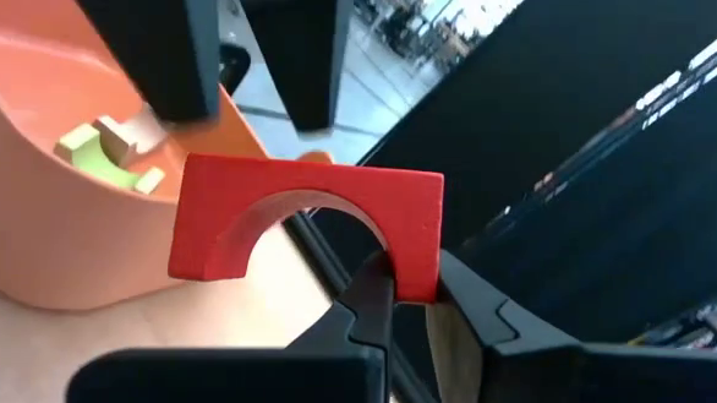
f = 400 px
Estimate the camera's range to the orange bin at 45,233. 6.5 inches
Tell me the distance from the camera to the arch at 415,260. 3.4 inches
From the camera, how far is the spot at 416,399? 13.1 inches
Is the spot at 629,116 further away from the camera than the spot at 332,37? yes
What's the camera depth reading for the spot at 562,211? 46.0 inches
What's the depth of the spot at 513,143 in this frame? 48.0 inches
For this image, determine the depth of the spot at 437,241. 3.5 inches
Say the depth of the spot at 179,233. 3.6 inches
